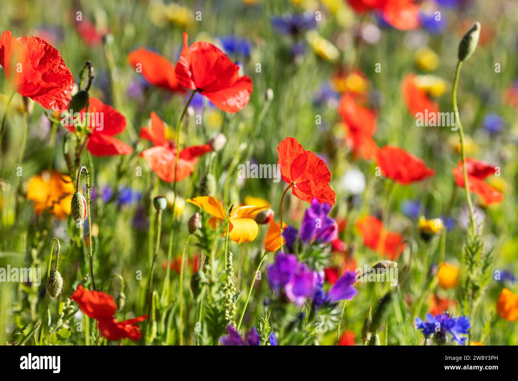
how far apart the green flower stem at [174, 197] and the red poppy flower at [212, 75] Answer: 102 mm
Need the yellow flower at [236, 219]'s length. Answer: 58 mm
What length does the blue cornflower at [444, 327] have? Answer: 41 mm
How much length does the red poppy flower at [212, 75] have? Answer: 66 mm
